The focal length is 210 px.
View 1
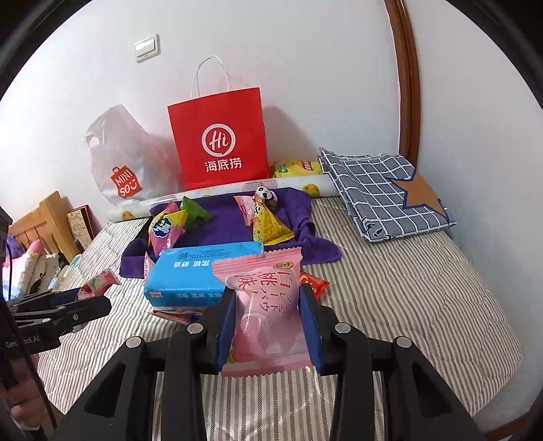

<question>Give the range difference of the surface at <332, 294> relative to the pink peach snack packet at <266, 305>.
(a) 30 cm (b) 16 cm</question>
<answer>(b)</answer>
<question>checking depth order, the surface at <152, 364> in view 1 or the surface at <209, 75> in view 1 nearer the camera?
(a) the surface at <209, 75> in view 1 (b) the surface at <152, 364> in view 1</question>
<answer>(b)</answer>
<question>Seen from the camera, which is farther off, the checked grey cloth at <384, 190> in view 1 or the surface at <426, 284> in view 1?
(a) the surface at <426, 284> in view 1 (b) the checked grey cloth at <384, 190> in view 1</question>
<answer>(b)</answer>
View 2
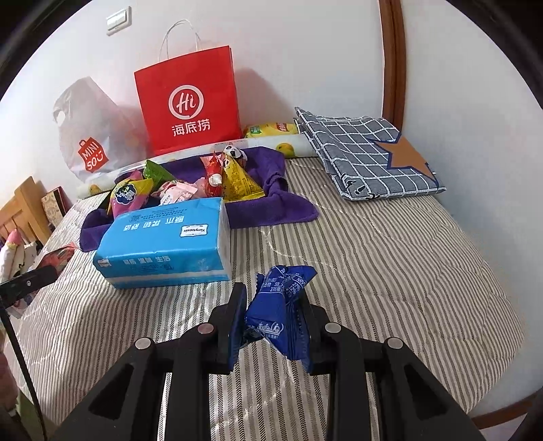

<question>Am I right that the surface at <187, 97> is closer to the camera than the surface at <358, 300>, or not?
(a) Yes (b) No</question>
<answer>(b)</answer>
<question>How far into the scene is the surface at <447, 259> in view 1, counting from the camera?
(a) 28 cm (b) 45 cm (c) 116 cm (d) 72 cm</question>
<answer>(a)</answer>
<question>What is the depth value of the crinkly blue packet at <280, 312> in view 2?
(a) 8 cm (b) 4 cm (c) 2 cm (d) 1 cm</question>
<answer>(a)</answer>
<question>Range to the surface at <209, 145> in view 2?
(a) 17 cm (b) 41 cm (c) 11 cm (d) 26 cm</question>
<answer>(b)</answer>
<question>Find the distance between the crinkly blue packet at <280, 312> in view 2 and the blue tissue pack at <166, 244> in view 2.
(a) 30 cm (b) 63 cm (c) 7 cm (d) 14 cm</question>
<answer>(d)</answer>
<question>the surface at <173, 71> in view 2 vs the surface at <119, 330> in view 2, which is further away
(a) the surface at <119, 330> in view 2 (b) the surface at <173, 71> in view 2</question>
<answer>(b)</answer>
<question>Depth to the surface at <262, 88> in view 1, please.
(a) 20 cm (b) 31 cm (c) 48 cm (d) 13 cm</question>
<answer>(c)</answer>
